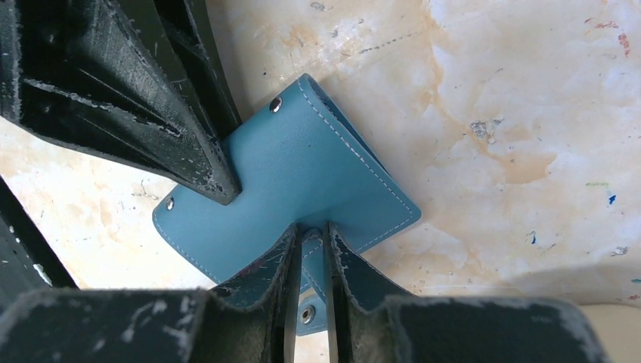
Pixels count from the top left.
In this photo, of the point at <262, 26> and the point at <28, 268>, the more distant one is the point at <28, 268>.
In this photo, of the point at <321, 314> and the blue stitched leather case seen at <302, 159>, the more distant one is the point at <321, 314>.
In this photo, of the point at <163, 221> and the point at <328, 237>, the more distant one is the point at <163, 221>.
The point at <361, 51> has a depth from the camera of 0.138 m.
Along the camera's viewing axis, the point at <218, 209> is 0.143 m out.
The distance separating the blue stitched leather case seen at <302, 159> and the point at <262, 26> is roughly 0.063 m.
